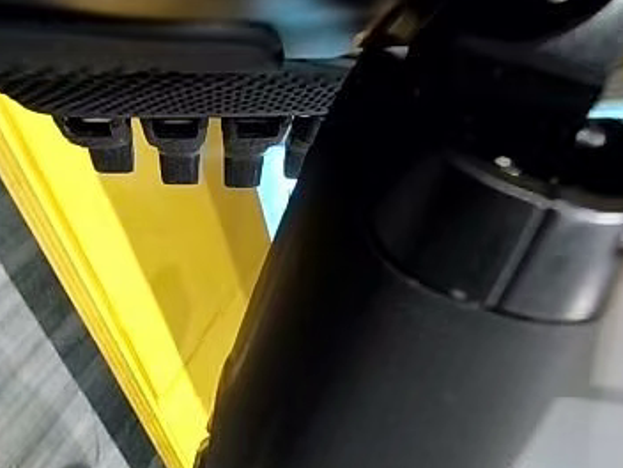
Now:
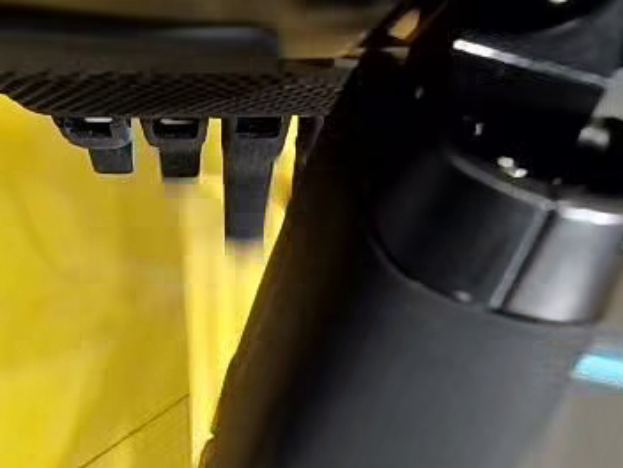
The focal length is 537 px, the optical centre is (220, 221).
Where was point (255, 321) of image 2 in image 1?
on the gripper
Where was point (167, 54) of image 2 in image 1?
on the gripper
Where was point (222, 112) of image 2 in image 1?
on the gripper
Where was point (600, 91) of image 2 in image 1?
on the gripper
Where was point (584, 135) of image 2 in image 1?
on the gripper
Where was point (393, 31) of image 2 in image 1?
on the gripper
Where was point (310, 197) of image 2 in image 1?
on the gripper
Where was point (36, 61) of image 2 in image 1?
on the gripper
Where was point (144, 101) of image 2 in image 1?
on the gripper
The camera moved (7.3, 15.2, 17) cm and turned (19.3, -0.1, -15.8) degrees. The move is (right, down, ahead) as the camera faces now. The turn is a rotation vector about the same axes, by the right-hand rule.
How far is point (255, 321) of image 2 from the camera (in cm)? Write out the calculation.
In image 1: it moves with the camera, so can't triangulate
Estimated depth ≈ 7.3 cm
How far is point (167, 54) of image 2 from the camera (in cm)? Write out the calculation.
In image 1: it moves with the camera, so can't triangulate
Estimated depth ≈ 6.8 cm
